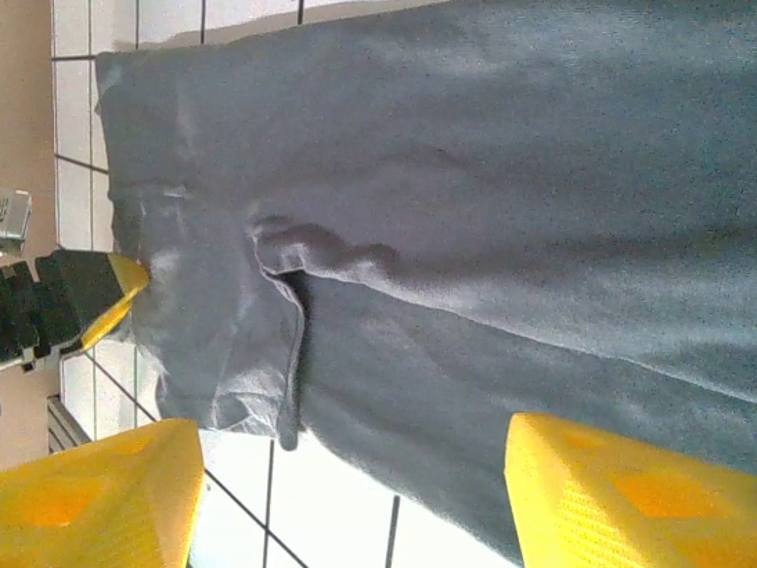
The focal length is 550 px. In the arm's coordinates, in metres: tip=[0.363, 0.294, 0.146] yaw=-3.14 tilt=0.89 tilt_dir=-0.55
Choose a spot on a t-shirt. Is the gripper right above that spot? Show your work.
T-shirt: pixel (522, 154)
Spot straight below the gripper: (624, 331)
Error right in the picture: about -0.037 m
Error up in the picture: about 0.061 m
Picture right, in the arm's axes = (cos(yaw), sin(yaw)) = (cos(-3.14), sin(-3.14)) = (-1.000, -0.002)
Picture up, in the arm's axes = (-sin(yaw), cos(yaw)) = (0.002, -1.000)
Move = error right * picture right + error up * picture up = -0.037 * (-1.000, -0.002) + 0.061 * (0.002, -1.000) = (0.037, -0.061) m
New position = tip + move = (0.363, 0.294) + (0.037, -0.061) = (0.400, 0.233) m
Length of the move = sqrt(0.037^2 + (-0.061)^2) = 0.071 m
Lined up (within 0.02 m)? 0.071 >= 0.02, so no
